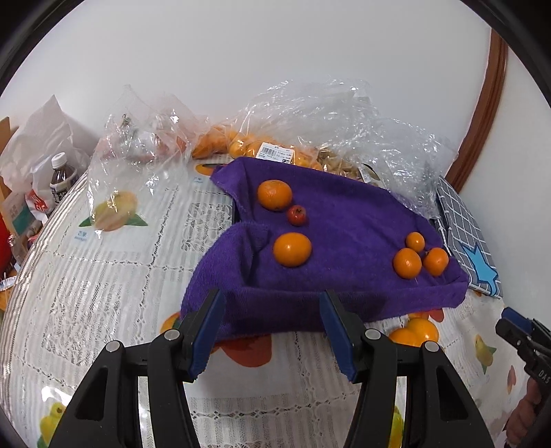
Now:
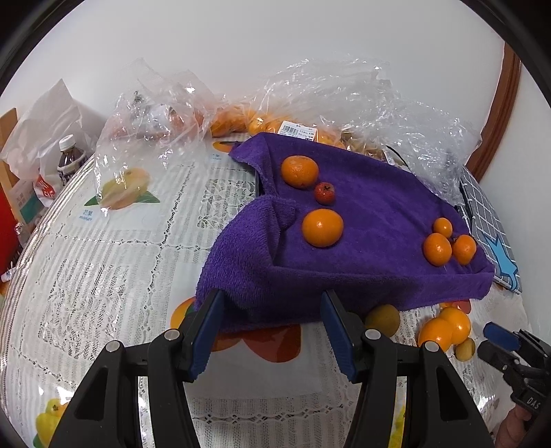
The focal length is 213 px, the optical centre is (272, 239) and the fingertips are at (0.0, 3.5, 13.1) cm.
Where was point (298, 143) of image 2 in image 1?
[275, 167]
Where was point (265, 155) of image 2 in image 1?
[242, 182]
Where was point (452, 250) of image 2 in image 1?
[423, 263]
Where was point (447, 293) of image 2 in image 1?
[417, 303]
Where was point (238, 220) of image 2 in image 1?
[215, 247]
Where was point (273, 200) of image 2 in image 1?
[247, 226]
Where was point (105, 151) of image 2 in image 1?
[97, 175]
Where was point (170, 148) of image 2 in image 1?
[156, 175]
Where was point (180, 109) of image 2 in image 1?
[165, 136]
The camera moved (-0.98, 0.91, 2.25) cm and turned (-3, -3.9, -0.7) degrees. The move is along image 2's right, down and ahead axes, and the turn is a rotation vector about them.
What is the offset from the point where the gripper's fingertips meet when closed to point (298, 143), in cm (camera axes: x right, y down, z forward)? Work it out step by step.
Same point in image 1: (275, 167)
Lens distortion: too large to triangulate
Depth ≈ 25.4 cm
Right of the camera ≈ 3.4 cm
Down from the camera ≈ -12.4 cm
Offset = (right, down, depth) - fingertips = (3.4, -12.4, 25.4) - (0.0, 3.5, 13.1) = (3.4, -15.9, 12.3) cm
Between the fingers? no
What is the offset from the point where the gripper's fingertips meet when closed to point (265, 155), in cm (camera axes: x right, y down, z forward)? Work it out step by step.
Same point in image 1: (242, 182)
Lens distortion: too large to triangulate
Depth ≈ 20.3 cm
Right of the camera ≈ -0.7 cm
Down from the camera ≈ -8.4 cm
Offset = (right, down, depth) - fingertips = (-0.7, -8.4, 20.3) - (0.0, 3.5, 13.1) = (-0.7, -11.9, 7.2) cm
Between the fingers? no
